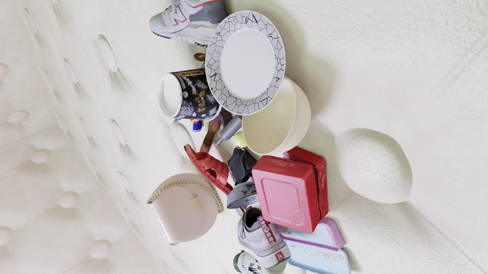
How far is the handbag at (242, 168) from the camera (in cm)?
89.9
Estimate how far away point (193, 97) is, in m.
0.781
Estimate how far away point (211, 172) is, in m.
0.941
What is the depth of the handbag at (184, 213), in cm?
114.2
